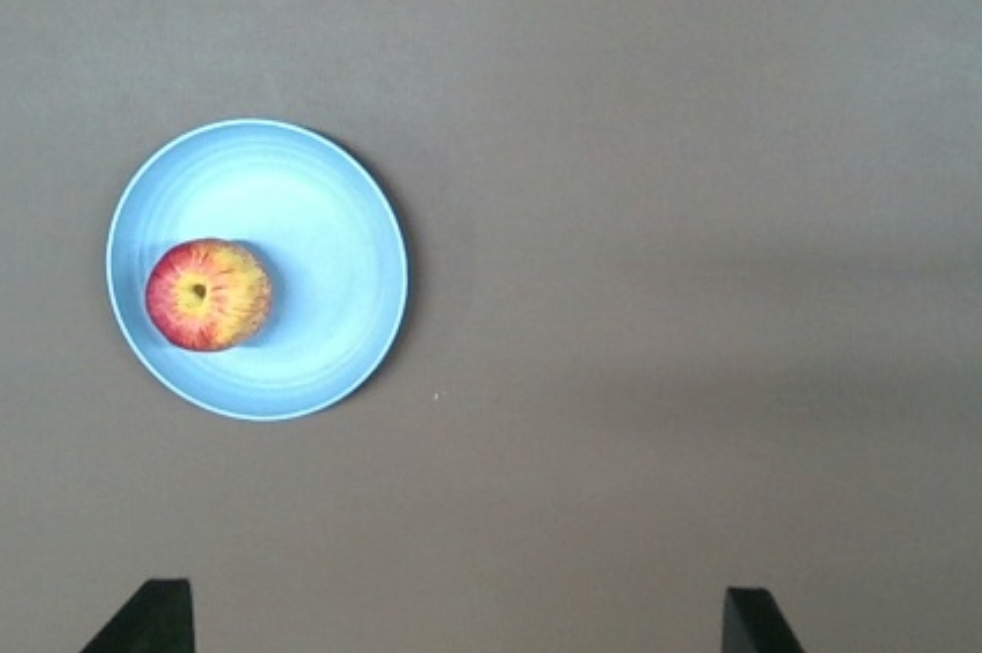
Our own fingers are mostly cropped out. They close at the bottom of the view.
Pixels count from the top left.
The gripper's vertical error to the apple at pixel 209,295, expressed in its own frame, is 3.1cm up.
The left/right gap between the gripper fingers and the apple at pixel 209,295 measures 17.9cm left.
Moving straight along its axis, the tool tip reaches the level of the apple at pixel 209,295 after 39.0cm.
